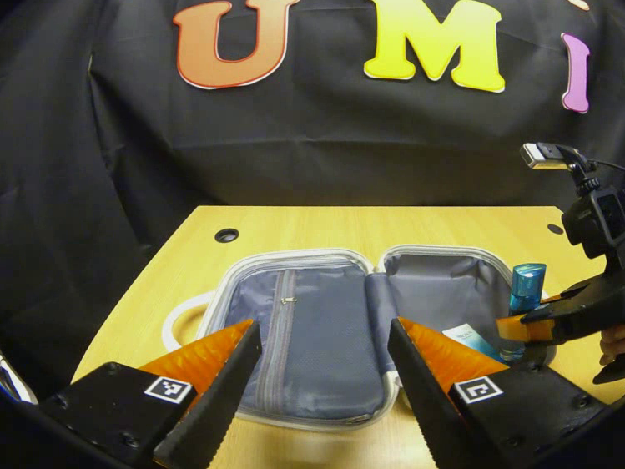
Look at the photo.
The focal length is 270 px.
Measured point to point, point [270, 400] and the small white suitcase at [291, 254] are 9.2 inches apart.
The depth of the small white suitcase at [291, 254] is 15.4 inches.
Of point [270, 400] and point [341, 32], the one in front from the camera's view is point [270, 400].
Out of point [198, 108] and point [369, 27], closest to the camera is point [369, 27].
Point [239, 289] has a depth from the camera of 13.8 inches.
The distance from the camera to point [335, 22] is 15.8 inches.
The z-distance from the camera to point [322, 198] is 25.3 inches.
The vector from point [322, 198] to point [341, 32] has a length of 17.8 inches.
